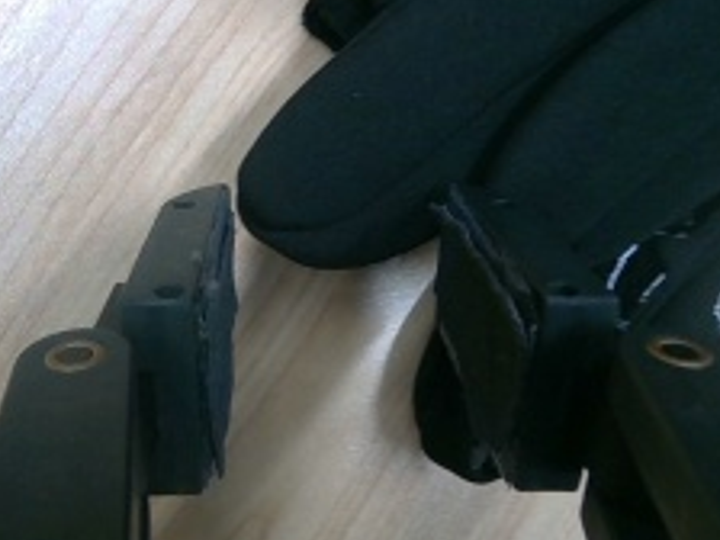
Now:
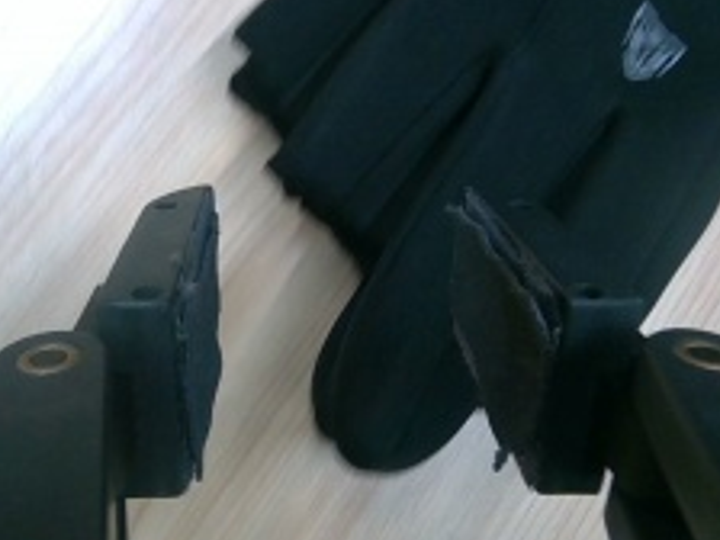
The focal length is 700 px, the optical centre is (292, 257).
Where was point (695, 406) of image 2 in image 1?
on the gripper
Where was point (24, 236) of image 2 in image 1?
[93, 227]
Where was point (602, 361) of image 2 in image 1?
on the gripper
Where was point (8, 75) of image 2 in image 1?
[59, 21]
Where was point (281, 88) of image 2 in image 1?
moved
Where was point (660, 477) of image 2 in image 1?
on the gripper
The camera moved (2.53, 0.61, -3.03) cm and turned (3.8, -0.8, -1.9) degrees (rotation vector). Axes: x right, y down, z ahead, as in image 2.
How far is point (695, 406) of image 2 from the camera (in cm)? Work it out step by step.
In image 1: it moves with the camera, so can't triangulate
Estimated depth ≈ 6.6 cm
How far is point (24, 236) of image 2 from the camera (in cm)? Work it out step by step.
In image 1: (93, 227)
Lens distortion: small
Without the rotation = (93, 227) rotated by (-3.8, 0.8, 1.9) degrees = (104, 267)
Parallax in x = 104 - 24 = 80 px
Pixels from centre = 104 - 292 = -188 px
Depth = (focal length * move right - pixels from centre * move ahead) / parallax = (700 * 2.53 - (-188) * (-3.03)) / 80 = (1771 - 569.64) / 80 = 1201.36 / 80 = 15.0 cm
